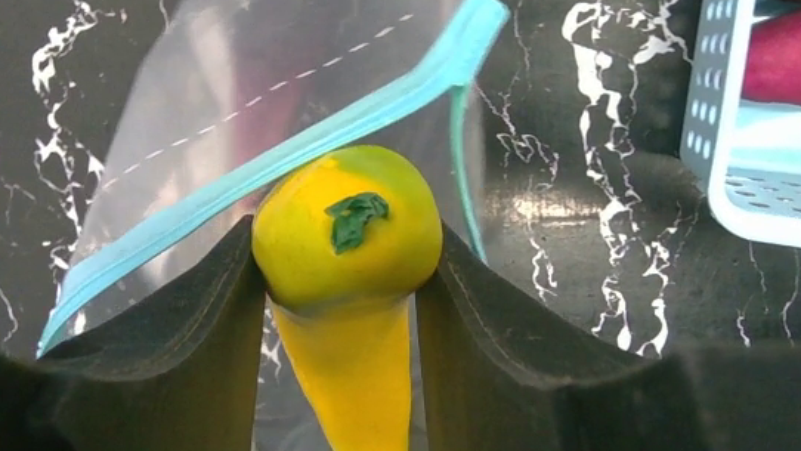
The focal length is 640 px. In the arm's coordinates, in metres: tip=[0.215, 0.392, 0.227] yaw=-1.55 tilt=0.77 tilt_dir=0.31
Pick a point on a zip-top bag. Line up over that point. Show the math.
Zip-top bag: at (300, 8)
Going straight down, the gripper lands at: (343, 229)
Error right in the image ≈ -0.082 m
Error up in the image ≈ 0.067 m
Image right, in the arm's axes = (cos(yaw), sin(yaw)) = (cos(-1.55), sin(-1.55)) = (0.021, -1.000)
Image up, in the arm's axes = (-sin(yaw), cos(yaw)) = (1.000, 0.021)
Move = error right * image right + error up * image up = -0.082 * (0.021, -1.000) + 0.067 * (1.000, 0.021) = (0.065, 0.083) m
Goal = tip + move = (0.215, 0.392) + (0.065, 0.083) = (0.280, 0.475) m
Distance to move = sqrt(0.065^2 + 0.083^2) = 0.105 m
Lined up to begin with (within 0.02 m)? 0.105 >= 0.02, so no
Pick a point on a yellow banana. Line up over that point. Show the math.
Yellow banana: at (350, 407)
Going straight down, the gripper lands at: (343, 229)
Error right in the image ≈ 0.001 m
Error up in the image ≈ -0.046 m
Image right, in the arm's axes = (cos(yaw), sin(yaw)) = (cos(-1.55), sin(-1.55)) = (0.021, -1.000)
Image up, in the arm's axes = (-sin(yaw), cos(yaw)) = (1.000, 0.021)
Move = error right * image right + error up * image up = 0.001 * (0.021, -1.000) + (-0.046) * (1.000, 0.021) = (-0.046, -0.002) m
Goal = tip + move = (0.215, 0.392) + (-0.046, -0.002) = (0.169, 0.390) m
Distance to move = sqrt((-0.046)^2 + (-0.002)^2) = 0.046 m
Lined up to begin with (within 0.02 m)? 0.046 >= 0.02, so no
